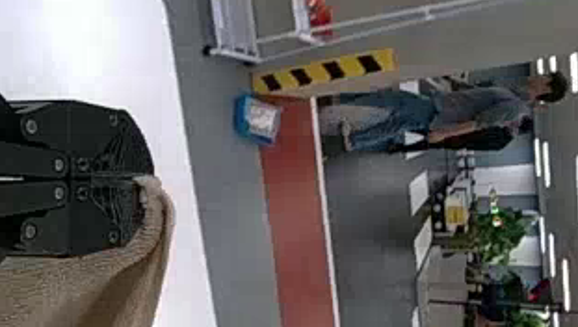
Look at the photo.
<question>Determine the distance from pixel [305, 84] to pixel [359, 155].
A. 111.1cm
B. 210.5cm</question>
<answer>B. 210.5cm</answer>
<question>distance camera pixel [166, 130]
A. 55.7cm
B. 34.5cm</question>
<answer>A. 55.7cm</answer>
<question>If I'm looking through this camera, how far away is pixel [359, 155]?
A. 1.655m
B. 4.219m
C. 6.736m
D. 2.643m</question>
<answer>B. 4.219m</answer>
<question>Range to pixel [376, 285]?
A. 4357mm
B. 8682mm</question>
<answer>A. 4357mm</answer>
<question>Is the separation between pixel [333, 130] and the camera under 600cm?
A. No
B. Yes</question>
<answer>B. Yes</answer>
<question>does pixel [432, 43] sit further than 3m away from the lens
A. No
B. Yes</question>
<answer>A. No</answer>
